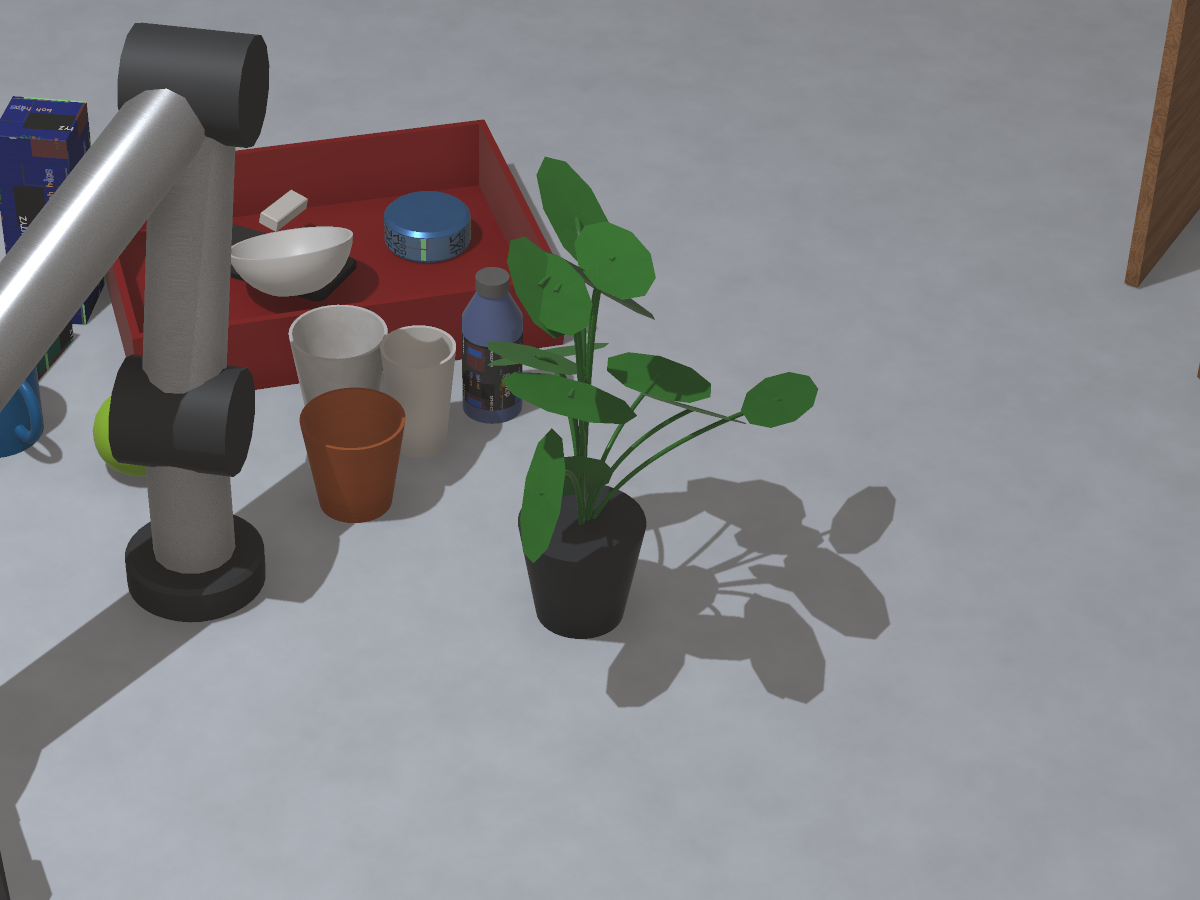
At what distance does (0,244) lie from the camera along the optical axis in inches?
104.40

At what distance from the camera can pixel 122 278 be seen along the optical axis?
2.47 metres

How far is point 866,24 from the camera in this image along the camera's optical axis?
3.06 meters

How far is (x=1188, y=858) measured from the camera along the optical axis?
79.47 inches

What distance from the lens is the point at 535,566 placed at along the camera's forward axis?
216.2 centimetres

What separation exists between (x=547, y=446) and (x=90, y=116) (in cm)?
100.4

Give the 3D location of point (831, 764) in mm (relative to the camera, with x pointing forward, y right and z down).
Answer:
(2090, 180, 244)

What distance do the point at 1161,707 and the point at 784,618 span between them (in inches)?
12.31

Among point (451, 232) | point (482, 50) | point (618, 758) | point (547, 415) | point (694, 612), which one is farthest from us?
point (482, 50)

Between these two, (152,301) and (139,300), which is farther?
(139,300)

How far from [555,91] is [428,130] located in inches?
10.28

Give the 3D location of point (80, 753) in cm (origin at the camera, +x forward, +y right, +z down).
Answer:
(208.0, -40.1, 23.4)

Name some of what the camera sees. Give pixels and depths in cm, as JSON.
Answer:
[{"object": "can", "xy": [427, 226], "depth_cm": 262.6}, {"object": "block", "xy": [283, 210], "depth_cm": 261.0}]

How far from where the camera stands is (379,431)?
7.653 feet

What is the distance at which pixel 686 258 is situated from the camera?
2.66 meters

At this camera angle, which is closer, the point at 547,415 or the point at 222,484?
the point at 222,484

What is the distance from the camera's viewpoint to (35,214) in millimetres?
2474

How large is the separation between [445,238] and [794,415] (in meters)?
0.55
